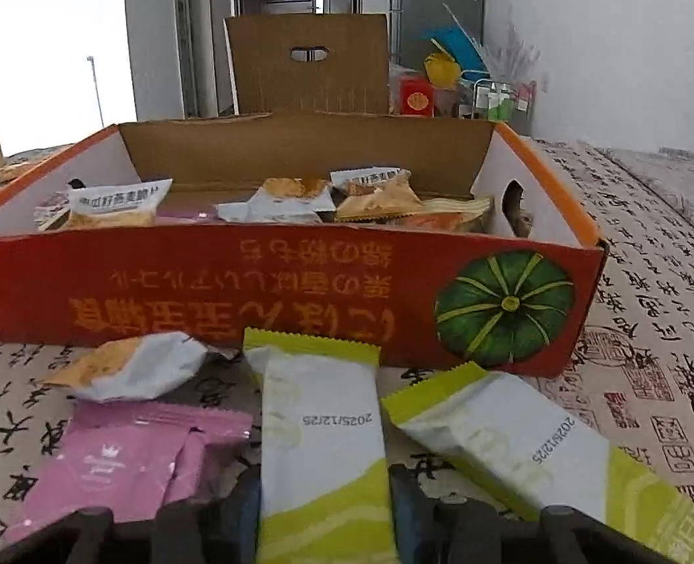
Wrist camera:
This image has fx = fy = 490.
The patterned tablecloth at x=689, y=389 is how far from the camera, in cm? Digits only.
20.8
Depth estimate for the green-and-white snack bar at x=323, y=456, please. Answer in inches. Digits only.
5.3
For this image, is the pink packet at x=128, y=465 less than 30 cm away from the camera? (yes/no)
Yes
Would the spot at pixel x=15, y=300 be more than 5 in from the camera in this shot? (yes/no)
Yes
